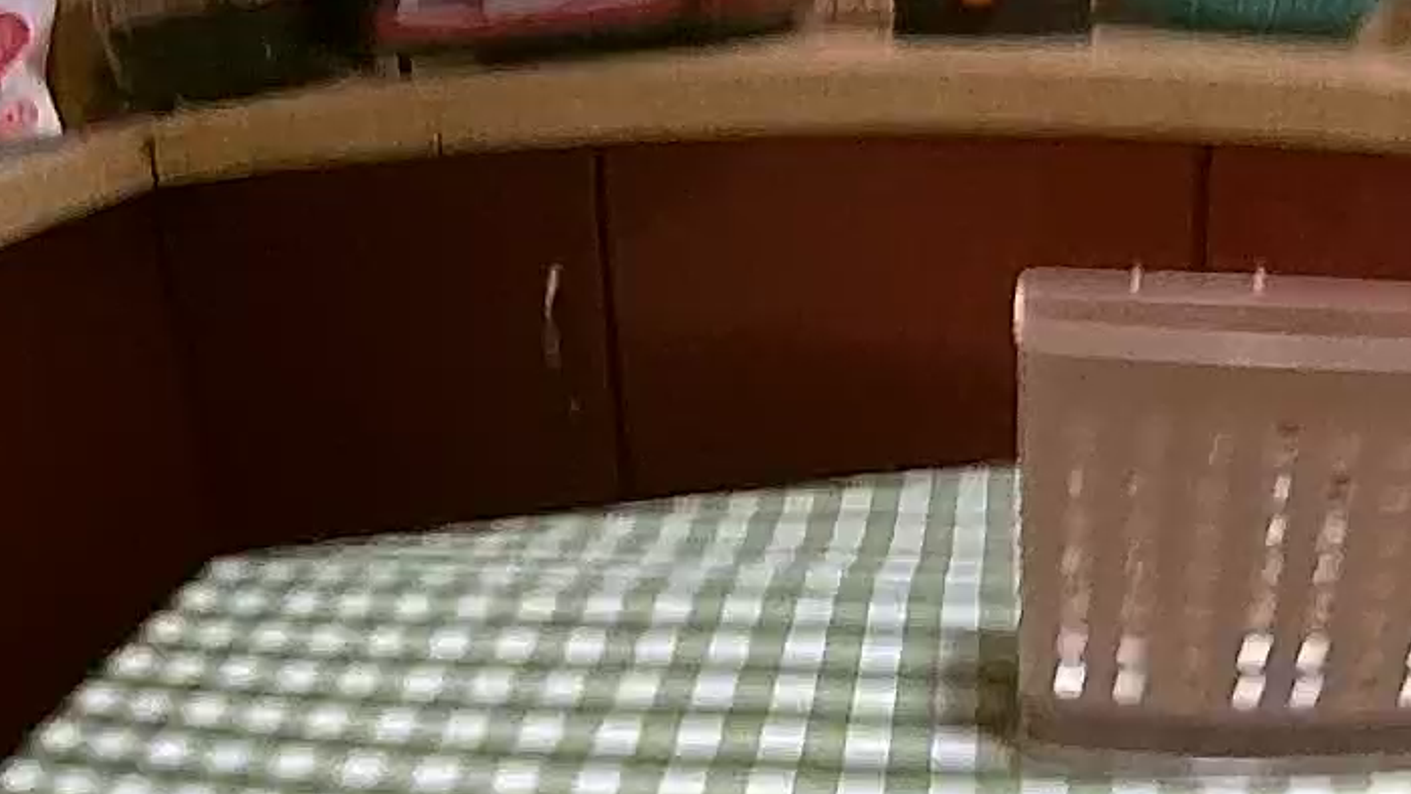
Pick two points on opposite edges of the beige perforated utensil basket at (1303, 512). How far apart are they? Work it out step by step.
Actual size ≈ 15.0 cm
Edge pixels: (1308, 281), (1308, 752)
Size in the image = 752 - 281 = 471 px
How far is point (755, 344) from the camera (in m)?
0.762
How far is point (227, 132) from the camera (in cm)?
73.2
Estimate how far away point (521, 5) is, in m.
0.803
